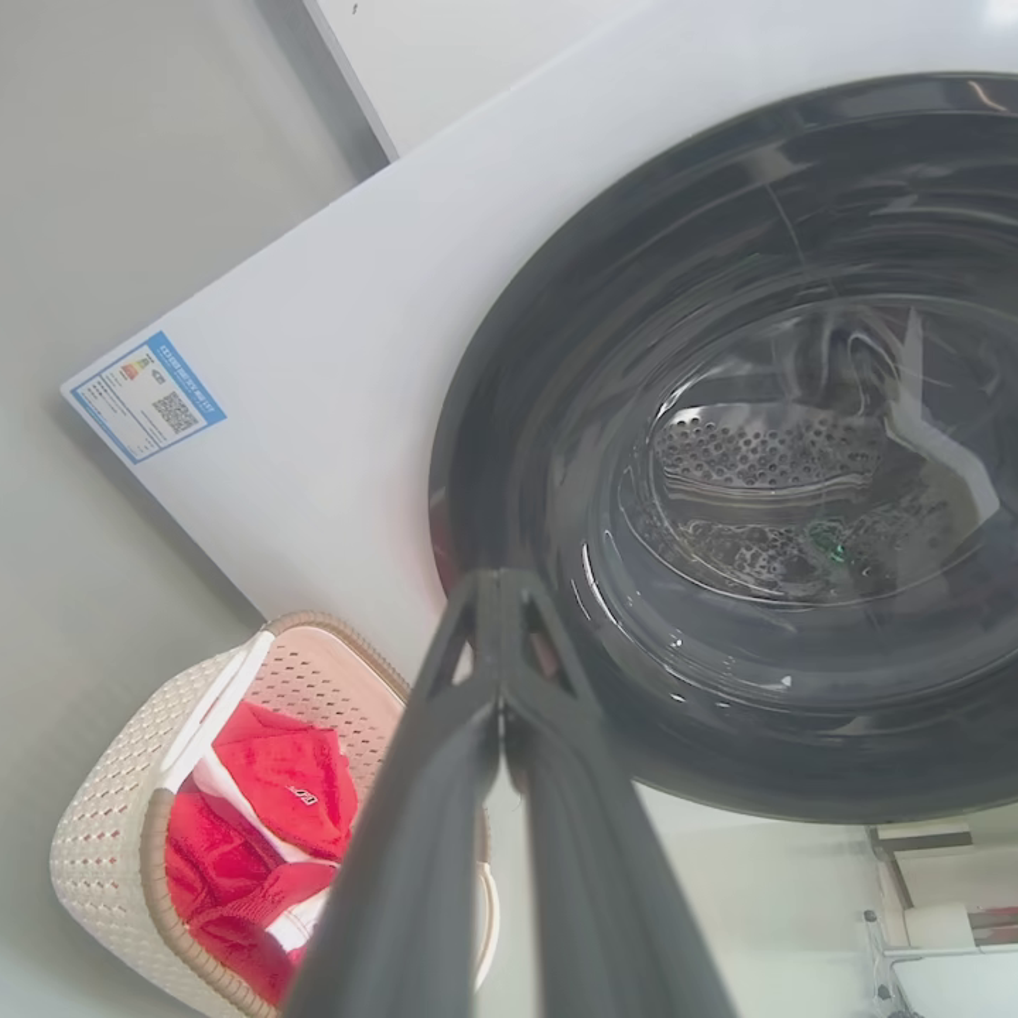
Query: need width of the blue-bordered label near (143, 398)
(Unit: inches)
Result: 2.5
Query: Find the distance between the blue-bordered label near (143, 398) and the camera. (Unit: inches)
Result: 18.7
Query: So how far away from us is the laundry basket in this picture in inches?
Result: 20.3
